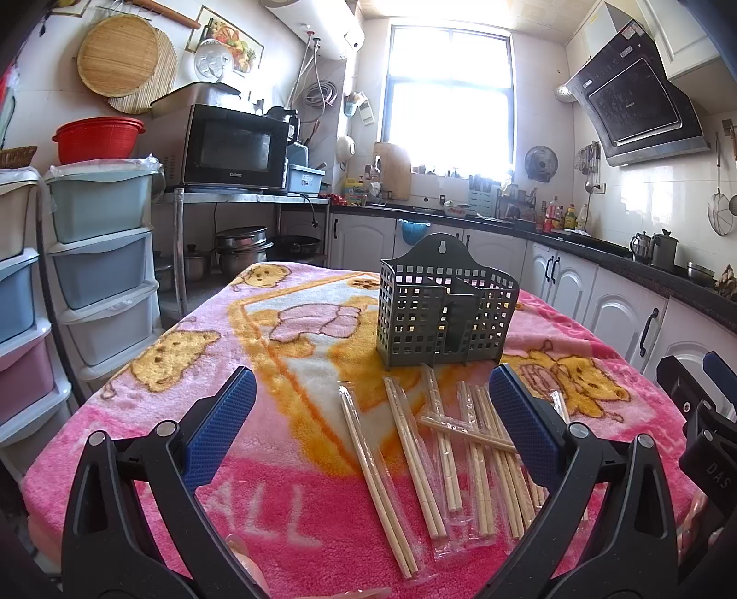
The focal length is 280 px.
[request] In terms of distance to the camera, which is greater: the surface at [423, 366] or the surface at [309, 306]? Reply in plain English.
[reply] It would be the surface at [309, 306].
[request] Depth of the surface at [146, 183] from the viewer? Reply in plain English.
[reply] The camera is 52.7 cm from the surface at [146, 183].
[request] Could you check if the surface at [353, 143] is closer to the camera than 430 cm? (yes/no)
[reply] Yes
[request] From this vantage point, how far off is the surface at [359, 161]? Reply in plain English.
[reply] About 212.2 cm from the camera.
[request] Please report the distance between the lens and the surface at [219, 269]. Reply in plain English.
[reply] The camera is 107.1 cm from the surface at [219, 269].
[request] From the camera, how far is the surface at [194, 372]? Reply in plain English.
[reply] Depth: 27.9 cm.
[request] Give the 3D distance separating the surface at [219, 269] and the surface at [353, 143]. Reply in plain English.
[reply] About 146.1 cm.
